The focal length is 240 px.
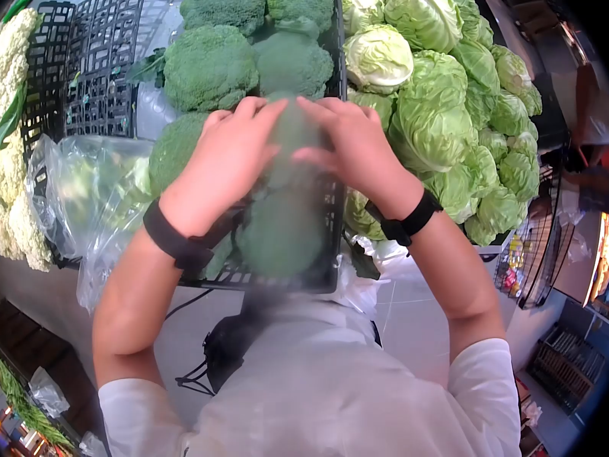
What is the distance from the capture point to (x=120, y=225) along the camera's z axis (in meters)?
0.261

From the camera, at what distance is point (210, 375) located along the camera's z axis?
0.334 metres

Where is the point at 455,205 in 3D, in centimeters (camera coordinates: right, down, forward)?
(28.6, -4.4, 37.4)

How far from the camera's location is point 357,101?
1.156 ft

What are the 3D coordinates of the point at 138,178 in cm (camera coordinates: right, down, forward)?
(-23.1, -7.1, 26.2)

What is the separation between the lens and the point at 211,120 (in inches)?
8.74

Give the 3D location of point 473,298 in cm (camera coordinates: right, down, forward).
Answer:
(20.4, 8.2, 21.6)

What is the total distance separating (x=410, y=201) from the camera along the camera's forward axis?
227 mm

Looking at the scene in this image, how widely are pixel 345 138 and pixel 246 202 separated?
169 millimetres

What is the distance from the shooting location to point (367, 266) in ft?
1.318

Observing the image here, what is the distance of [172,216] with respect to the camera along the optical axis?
0.564ft

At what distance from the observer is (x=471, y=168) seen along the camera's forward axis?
1.247 feet

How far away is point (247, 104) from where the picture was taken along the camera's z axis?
221 mm
